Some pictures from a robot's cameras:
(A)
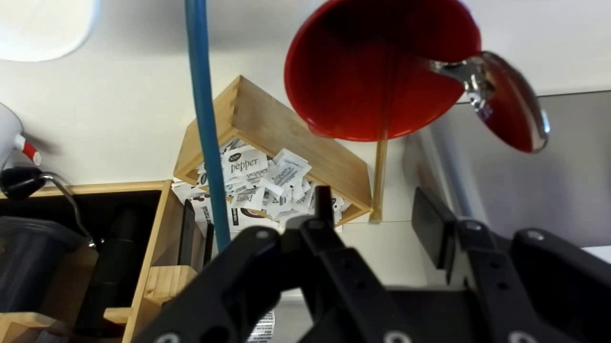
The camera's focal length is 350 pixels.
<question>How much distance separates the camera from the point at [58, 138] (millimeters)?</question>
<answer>355 millimetres</answer>
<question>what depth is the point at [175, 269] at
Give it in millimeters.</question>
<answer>354 millimetres</answer>
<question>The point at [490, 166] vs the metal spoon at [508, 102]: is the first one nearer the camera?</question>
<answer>Nope</answer>
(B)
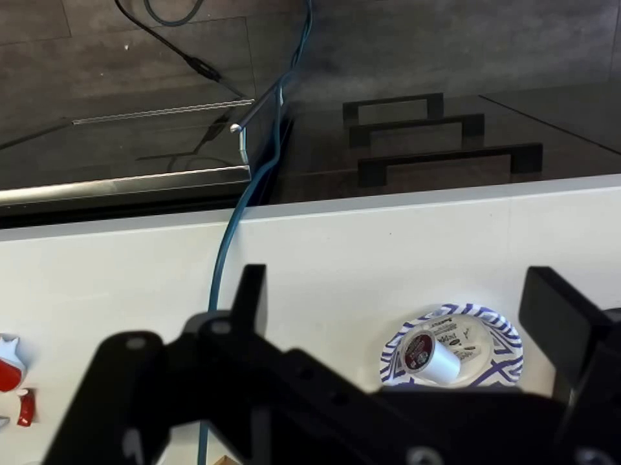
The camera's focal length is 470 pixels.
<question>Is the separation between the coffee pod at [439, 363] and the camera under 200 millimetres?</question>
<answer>Nope</answer>
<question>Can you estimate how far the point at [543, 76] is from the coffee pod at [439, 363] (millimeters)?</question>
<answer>1277 millimetres</answer>
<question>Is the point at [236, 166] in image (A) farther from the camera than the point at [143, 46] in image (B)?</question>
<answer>Nope</answer>
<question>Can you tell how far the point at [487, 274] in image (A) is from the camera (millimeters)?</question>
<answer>92 millimetres</answer>
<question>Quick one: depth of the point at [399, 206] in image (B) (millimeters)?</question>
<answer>467 millimetres</answer>
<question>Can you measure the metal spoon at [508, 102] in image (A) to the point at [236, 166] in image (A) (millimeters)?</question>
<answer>214 millimetres</answer>
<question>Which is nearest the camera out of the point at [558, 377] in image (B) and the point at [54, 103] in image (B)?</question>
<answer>The point at [558, 377] in image (B)</answer>
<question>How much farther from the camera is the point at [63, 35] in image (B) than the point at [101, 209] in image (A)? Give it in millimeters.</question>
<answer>1001 millimetres</answer>
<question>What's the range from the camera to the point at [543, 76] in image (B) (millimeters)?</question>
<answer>1456 millimetres</answer>
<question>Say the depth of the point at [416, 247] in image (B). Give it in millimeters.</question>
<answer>482 millimetres</answer>
